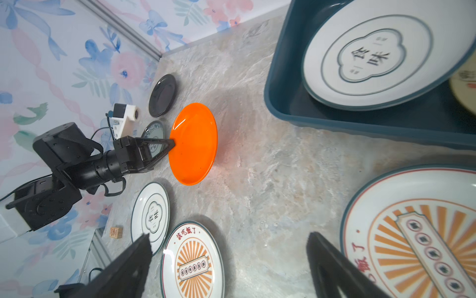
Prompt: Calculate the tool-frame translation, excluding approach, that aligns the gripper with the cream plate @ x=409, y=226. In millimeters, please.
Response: The in-plane displacement from the gripper axis to the cream plate @ x=409, y=226 amounts to 208 millimeters to the right and 69 millimeters down.

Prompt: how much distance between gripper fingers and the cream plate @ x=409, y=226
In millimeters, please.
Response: 229 millimeters away.

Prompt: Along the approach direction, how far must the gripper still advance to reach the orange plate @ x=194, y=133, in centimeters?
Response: I'd say 26.1 centimeters.

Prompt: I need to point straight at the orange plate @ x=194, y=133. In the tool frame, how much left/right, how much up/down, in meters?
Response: You'd move 0.061 meters to the left and 0.043 meters down.

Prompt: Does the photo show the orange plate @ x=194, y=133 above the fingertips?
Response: Yes.

